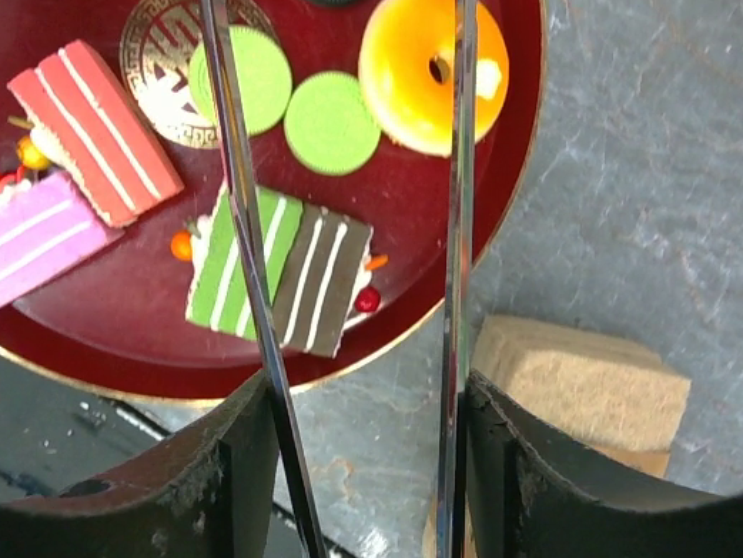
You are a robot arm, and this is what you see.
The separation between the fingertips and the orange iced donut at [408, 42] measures 6.0 inches.
